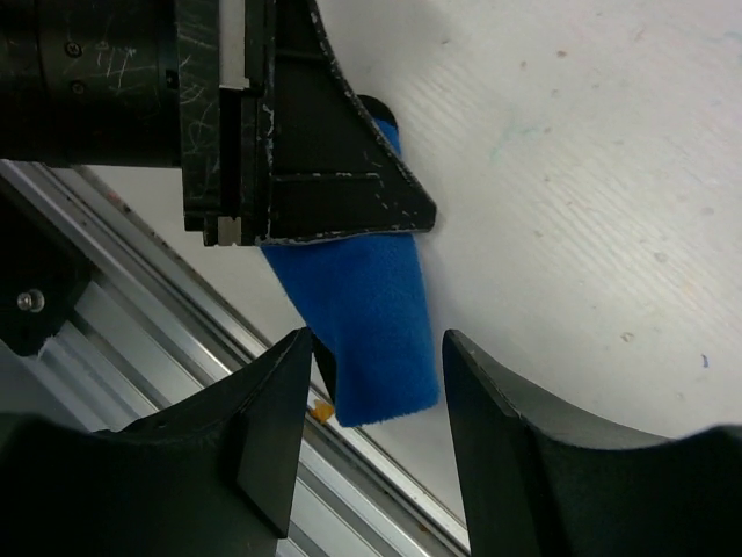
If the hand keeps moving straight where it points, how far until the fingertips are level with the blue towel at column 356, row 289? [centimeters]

3.3 centimeters.

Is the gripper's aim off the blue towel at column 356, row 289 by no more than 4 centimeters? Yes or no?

Yes.

